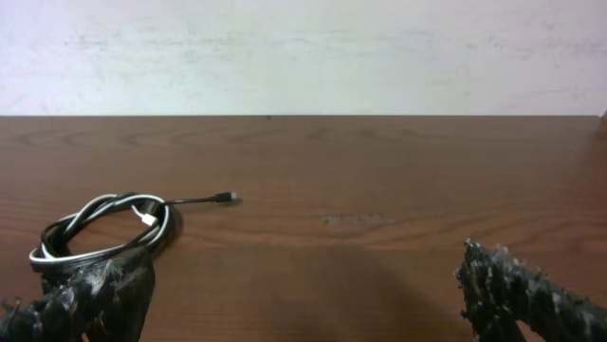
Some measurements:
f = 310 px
- The point at <508, 142> closer than 33 cm to the lens? True or false?
- False
- I want to know how far the point at <228, 47> is from the point at <337, 92>. (Unit: cm)
- That's roughly 21.5 cm.
- In this picture, how far from the camera is the point at <241, 82>? (Unit: cm)
- Maybe 58.0 cm.
- I'd like the distance from the camera to the point at <382, 304>. (Unit: cm)
- That's 26.4 cm.
- At what distance from the camera does the point at <48, 238> appear? (Unit: cm)
- Somewhere near 31.5 cm.
